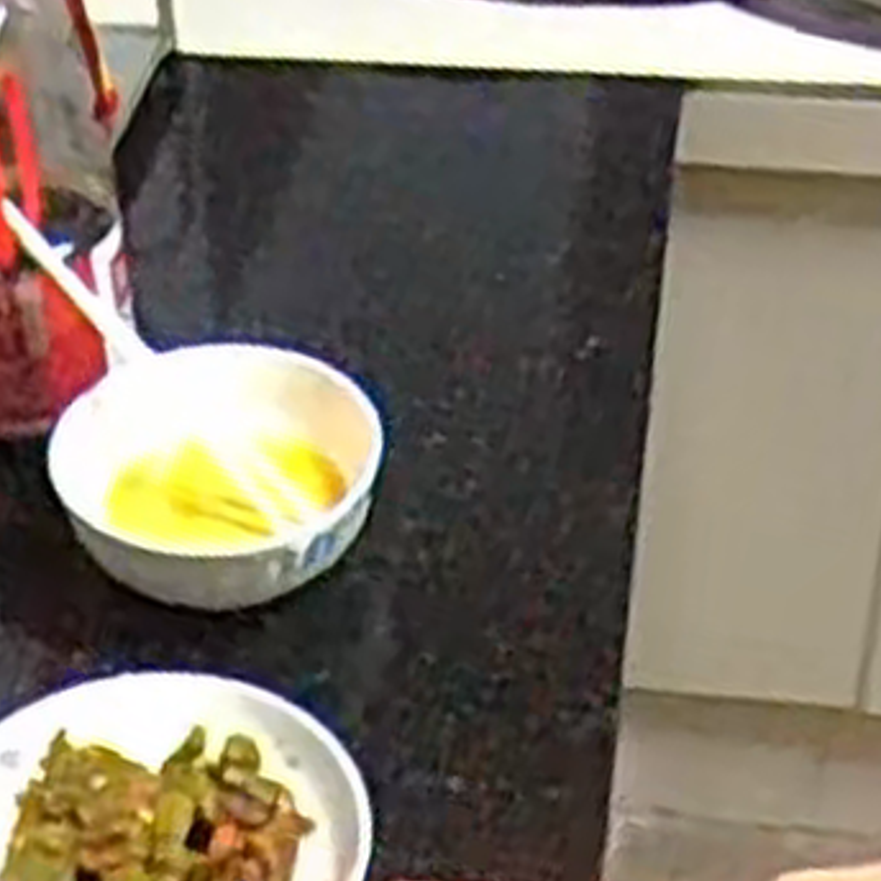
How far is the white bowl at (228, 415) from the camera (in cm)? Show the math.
Opposite edges: (46, 468), (381, 468)
True size ≈ 16.3 cm
Size in pixels = 381 - 46 = 335 px
Focal length ≈ 2030 px
Distance = focal length × true size / size in pixels = 2030 × 16.3 / 335 = 98.8 cm
